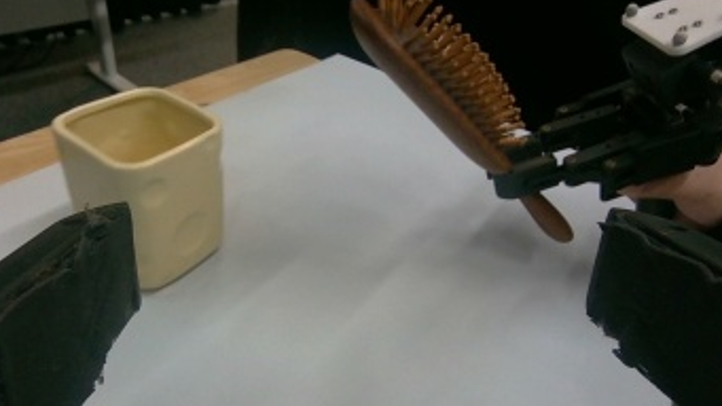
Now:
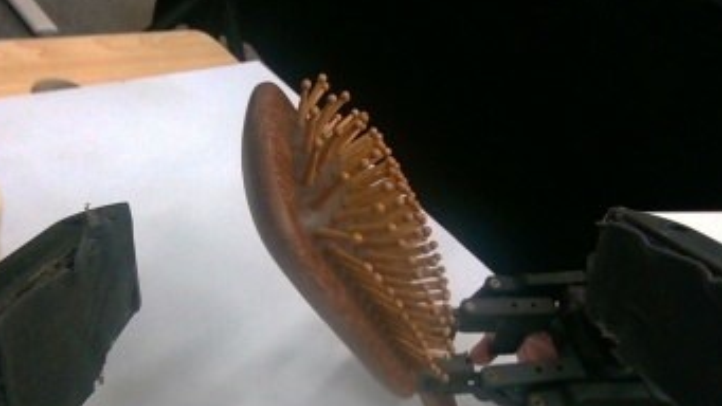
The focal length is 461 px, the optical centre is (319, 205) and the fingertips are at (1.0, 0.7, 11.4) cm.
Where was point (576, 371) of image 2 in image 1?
[639, 138]
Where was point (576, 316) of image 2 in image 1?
[632, 103]
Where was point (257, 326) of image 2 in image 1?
[399, 218]
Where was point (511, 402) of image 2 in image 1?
[592, 173]
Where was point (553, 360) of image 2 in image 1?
[619, 138]
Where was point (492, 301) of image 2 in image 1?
[563, 120]
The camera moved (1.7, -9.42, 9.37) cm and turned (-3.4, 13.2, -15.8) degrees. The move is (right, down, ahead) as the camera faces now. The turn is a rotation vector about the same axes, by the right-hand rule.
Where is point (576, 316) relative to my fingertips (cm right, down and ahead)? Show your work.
Match in image 1: (632, 103)
Lens distortion: small
Corrected for the turn = (632, 103) rotated by (3.4, -13.2, 15.8) degrees = (516, 154)
Parallax in y = 154 - 316 = -162 px
Pixels from centre = 154 - 205 = -51 px
Depth = (focal length * move down - pixels from centre * move ahead) / parallax = (461 * (-9.42) - (-51) * 9.37) / (-162) = (-4342.62 - (-477.87)) / (-162) = -3864.75 / (-162) = 23.9 cm
Right of the camera = (x - centre x) * depth / focal length = (576 - 319) * 23.9 / 461 = 13.3 cm
Down from the camera = (y - centre y) * depth / focal length = (316 - 205) * 23.9 / 461 = 5.8 cm
Offset = (right, down, depth) - fingertips = (13.3, 5.8, 23.9) - (1.0, 0.7, 11.4) = (12.3, 5.1, 12.5) cm
If I closed now, would that point be between the fingertips? no
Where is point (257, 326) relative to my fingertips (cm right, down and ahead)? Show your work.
Match in image 1: (399, 218)
Lens distortion: small
Corrected for the turn = (399, 218) rotated by (3.4, -13.2, 15.8) degrees = (291, 197)
Parallax in y = 197 - 326 = -129 px
Pixels from centre = 197 - 205 = -8 px
Depth = (focal length * move down - pixels from centre * move ahead) / parallax = (461 * (-9.42) - (-8) * 9.37) / (-129) = (-4342.62 - (-74.96)) / (-129) = -4267.66 / (-129) = 33.1 cm
Right of the camera = (x - centre x) * depth / focal length = (257 - 319) * 33.1 / 461 = -4.5 cm
Down from the camera = (y - centre y) * depth / focal length = (326 - 205) * 33.1 / 461 = 8.7 cm
Offset = (right, down, depth) - fingertips = (-4.5, 8.7, 33.1) - (1.0, 0.7, 11.4) = (-5.5, 8.0, 21.7) cm
If I closed now, would that point be between the fingertips? no
